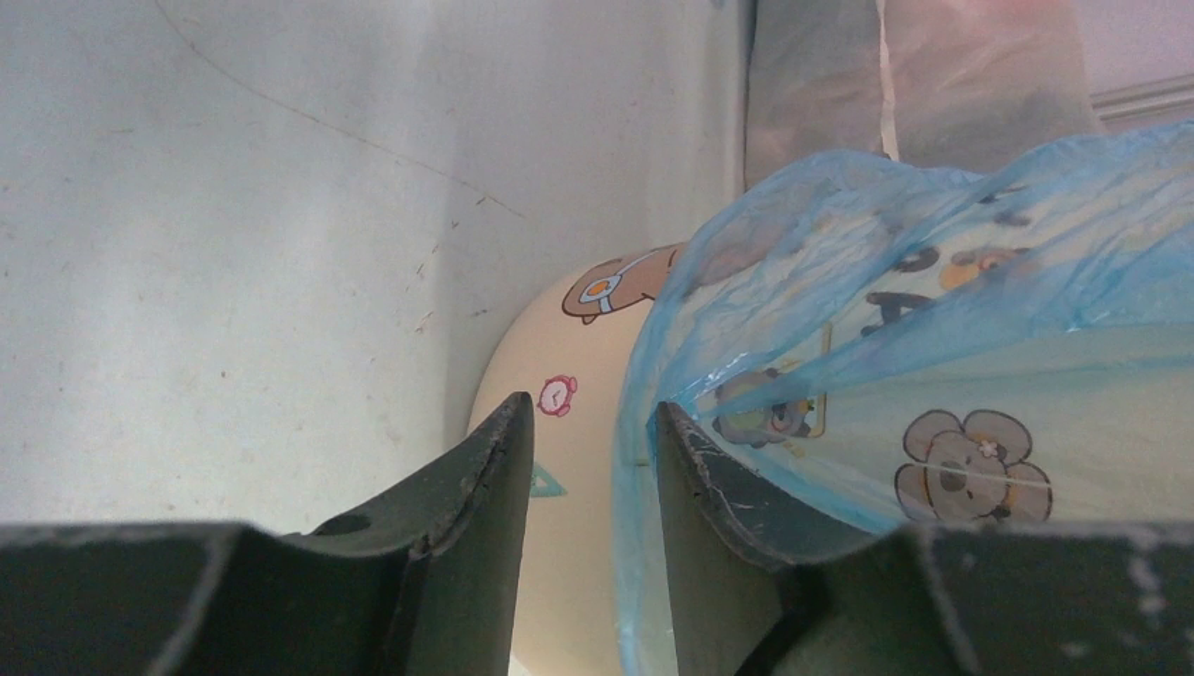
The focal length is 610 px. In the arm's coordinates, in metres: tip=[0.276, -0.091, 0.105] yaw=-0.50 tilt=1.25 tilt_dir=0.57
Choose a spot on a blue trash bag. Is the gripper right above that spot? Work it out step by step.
Blue trash bag: pixel (889, 285)
Going straight down, the gripper lands at: (355, 411)
Error right in the picture ≈ 0.049 m
Error up in the picture ≈ 0.033 m
Picture right, in the arm's axes = (cos(yaw), sin(yaw)) = (cos(-0.50), sin(-0.50)) = (0.878, -0.479)
Picture up, in the arm's axes = (-sin(yaw), cos(yaw)) = (0.479, 0.878)
Move = error right × picture right + error up × picture up = 0.049 × (0.878, -0.479) + 0.033 × (0.479, 0.878) = (0.059, 0.006) m
Goal = tip + move = (0.276, -0.091) + (0.059, 0.006) = (0.335, -0.085) m
Distance to move = √(0.059² + 0.006²) = 0.059 m
Lined up (within 0.02 m)? 0.059 ≥ 0.02, so no
